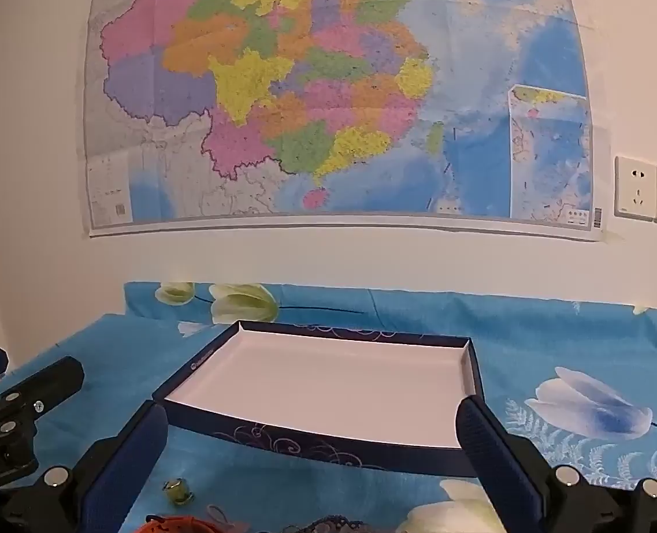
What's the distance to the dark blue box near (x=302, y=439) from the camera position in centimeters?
24.7 cm
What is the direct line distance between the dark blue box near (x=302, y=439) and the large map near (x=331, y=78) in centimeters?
44.6 cm
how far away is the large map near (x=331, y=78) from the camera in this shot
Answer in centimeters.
45.0 cm
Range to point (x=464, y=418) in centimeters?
9.5 cm
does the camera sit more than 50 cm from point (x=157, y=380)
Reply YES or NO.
NO
